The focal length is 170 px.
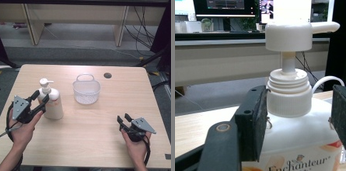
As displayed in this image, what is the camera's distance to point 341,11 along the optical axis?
1.259m

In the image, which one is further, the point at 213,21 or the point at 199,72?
the point at 213,21

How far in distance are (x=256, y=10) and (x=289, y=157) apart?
6.600 ft

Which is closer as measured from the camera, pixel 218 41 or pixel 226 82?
pixel 218 41

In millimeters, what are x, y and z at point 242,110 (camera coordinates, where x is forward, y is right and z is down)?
(76, -8, 11)

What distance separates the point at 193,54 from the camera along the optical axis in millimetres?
1560

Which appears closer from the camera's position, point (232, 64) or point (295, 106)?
point (295, 106)

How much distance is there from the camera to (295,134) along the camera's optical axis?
0.115 metres

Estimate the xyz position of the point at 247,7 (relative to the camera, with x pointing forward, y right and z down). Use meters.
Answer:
(1.896, -0.134, -0.858)

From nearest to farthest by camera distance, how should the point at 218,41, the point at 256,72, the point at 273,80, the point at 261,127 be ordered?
the point at 261,127 → the point at 273,80 → the point at 218,41 → the point at 256,72

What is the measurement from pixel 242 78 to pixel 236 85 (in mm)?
804

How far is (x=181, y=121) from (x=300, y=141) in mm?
421

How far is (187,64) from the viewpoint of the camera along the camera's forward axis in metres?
1.580

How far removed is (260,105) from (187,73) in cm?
165.7

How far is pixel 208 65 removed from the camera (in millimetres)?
1631

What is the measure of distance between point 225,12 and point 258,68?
69.2 cm

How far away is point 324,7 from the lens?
5.058m

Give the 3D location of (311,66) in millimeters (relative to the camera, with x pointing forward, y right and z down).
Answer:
(1869, 582, -218)

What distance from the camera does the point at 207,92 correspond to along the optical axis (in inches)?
91.41

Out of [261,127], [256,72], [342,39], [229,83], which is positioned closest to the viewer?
[261,127]

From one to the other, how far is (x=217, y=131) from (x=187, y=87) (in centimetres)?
261.8

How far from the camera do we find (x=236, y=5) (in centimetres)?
185.9

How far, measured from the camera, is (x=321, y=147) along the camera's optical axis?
118 mm
